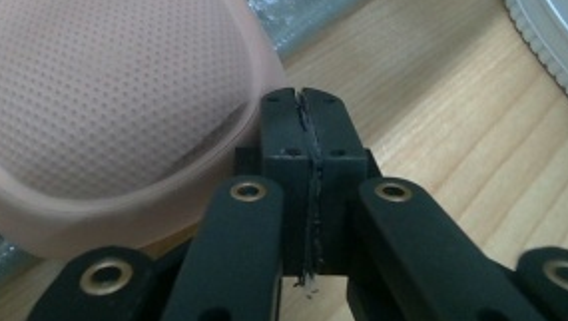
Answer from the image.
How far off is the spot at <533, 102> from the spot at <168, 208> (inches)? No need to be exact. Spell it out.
Five inches
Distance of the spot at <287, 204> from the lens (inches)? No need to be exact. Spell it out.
Three inches
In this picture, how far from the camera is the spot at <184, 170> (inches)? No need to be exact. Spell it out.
Four inches
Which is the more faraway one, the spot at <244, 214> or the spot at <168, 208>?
The spot at <168, 208>
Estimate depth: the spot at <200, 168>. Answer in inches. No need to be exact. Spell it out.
Four inches
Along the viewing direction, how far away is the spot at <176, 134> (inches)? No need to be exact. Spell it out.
Four inches
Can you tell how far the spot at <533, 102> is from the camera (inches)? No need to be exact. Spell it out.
Six inches
